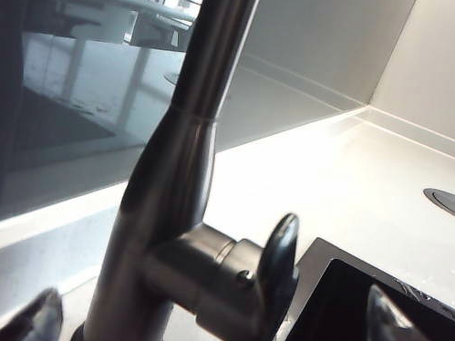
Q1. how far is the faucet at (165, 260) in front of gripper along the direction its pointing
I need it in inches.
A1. 2.9 in

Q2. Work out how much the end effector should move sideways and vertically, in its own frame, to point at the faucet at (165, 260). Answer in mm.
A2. left: 32 mm and down: 61 mm

